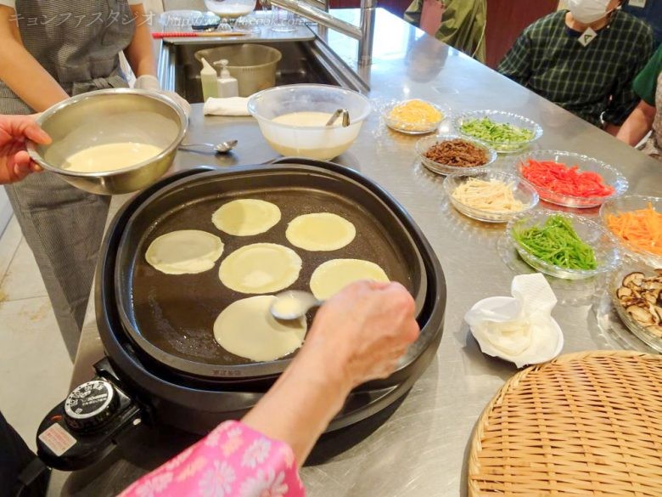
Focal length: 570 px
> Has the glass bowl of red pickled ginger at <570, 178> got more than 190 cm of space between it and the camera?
No
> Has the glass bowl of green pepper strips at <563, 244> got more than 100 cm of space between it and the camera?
No
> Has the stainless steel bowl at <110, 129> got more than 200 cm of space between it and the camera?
No
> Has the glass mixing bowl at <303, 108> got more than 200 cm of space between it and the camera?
No
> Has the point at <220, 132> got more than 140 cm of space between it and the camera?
No
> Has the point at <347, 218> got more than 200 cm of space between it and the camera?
No
